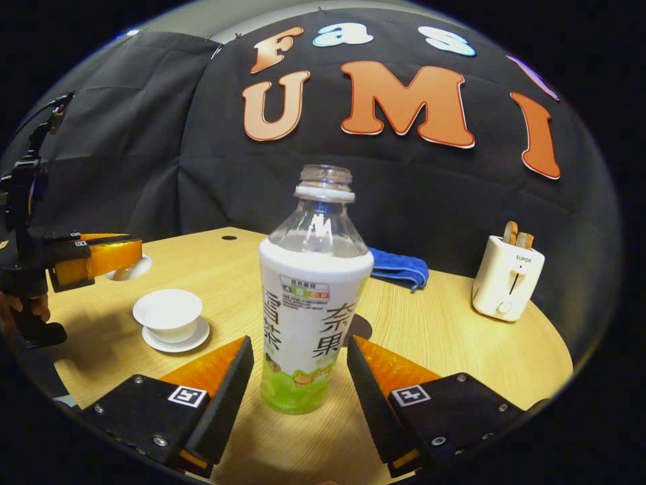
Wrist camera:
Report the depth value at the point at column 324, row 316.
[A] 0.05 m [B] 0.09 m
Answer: B
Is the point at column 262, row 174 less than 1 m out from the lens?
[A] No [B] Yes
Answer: B
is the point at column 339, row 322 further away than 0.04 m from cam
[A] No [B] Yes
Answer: B
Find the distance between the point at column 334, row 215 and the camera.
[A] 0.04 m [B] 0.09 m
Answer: B
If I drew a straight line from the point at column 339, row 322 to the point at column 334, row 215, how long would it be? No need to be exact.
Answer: 0.06 m
